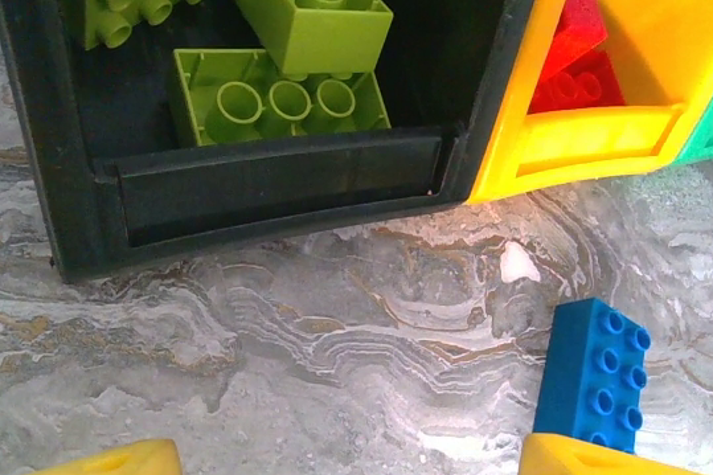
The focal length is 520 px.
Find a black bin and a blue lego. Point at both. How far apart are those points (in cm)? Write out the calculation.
Black bin: at (281, 191), depth ≈ 12.7 cm
Blue lego: at (594, 373), depth ≈ 19.2 cm
Difference across the image ≈ 12.4 cm
Depth difference = 19.2 - 12.7 = 6.5 cm
Distance = √(difference across the image² + depth difference²) = √(12.4² + 6.5²) = 14.0 cm
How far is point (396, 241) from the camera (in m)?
0.191
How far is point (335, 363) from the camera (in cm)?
16.9
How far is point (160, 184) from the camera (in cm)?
11.1
